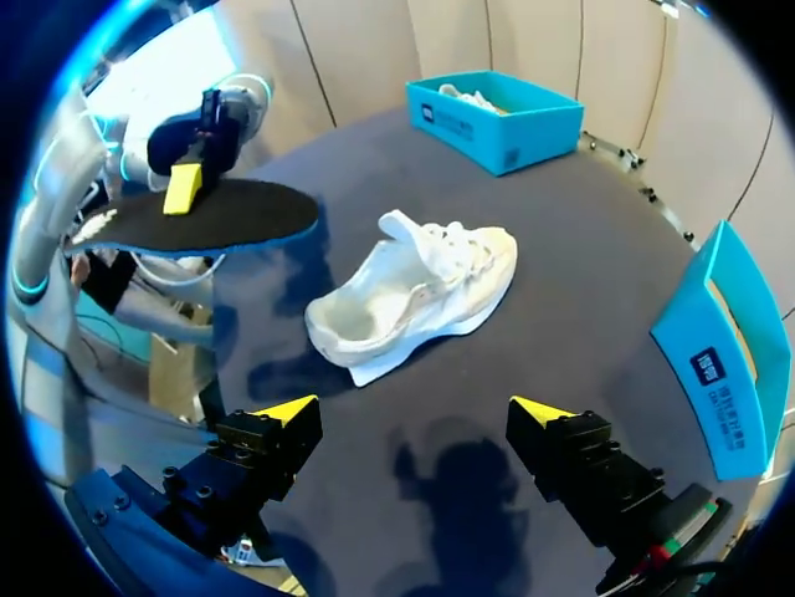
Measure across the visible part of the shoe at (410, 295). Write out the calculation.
Actual span ≈ 20.9 cm
Edge pixels: (350, 369), (466, 228)
Span in pixels = √((466 − 350)² + (369 − 228)²) = 183 px
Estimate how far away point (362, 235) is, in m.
0.44
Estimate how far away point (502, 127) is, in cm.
37.2
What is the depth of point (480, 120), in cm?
39.7
